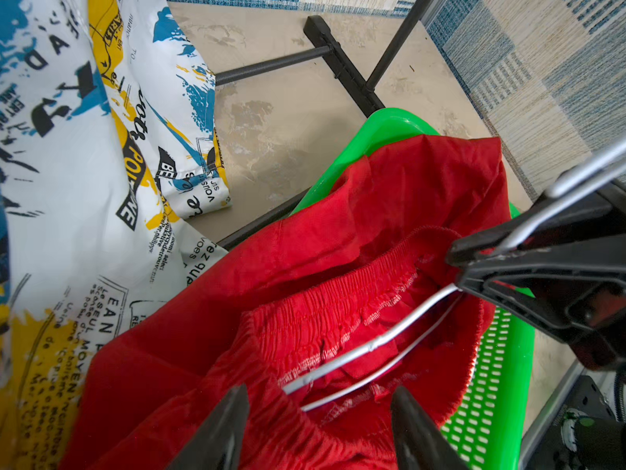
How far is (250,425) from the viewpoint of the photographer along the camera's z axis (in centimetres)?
11.4

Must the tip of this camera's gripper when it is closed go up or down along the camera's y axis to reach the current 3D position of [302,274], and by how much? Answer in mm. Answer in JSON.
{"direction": "up", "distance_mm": 23}

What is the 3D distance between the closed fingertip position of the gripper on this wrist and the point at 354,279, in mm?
88

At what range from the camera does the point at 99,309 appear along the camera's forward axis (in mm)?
147

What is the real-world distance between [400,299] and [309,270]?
71 mm

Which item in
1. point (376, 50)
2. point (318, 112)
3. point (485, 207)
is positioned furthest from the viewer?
point (376, 50)

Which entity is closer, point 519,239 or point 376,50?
point 519,239

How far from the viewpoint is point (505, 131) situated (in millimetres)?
564

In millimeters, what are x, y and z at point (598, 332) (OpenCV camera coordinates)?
(144, 46, 129)

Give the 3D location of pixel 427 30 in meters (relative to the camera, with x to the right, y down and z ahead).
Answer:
(0.288, -0.478, 0.634)

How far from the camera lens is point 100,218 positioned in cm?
14.7

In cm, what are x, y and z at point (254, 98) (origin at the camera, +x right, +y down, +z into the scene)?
(-7.3, -16.2, 33.3)

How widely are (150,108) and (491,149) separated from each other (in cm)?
33.0

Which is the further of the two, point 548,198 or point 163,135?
point 163,135

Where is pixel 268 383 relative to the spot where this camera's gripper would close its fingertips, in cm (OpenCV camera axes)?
(-2.3, 1.4, 2.4)

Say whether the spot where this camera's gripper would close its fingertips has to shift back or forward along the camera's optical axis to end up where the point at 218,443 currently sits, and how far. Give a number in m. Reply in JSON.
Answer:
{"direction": "back", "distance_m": 0.027}

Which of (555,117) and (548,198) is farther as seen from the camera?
(555,117)

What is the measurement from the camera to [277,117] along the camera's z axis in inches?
13.31

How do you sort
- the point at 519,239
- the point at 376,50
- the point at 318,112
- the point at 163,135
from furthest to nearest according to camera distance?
the point at 376,50 > the point at 318,112 > the point at 163,135 > the point at 519,239

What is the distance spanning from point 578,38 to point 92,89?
2.283ft

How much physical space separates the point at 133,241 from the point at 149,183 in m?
0.04

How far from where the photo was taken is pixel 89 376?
0.419 feet

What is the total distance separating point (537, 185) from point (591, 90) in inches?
6.92

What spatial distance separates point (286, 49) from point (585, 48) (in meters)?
0.52

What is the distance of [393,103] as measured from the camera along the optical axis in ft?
1.41

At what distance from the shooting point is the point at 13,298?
10.9 cm

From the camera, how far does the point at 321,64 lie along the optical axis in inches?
15.40
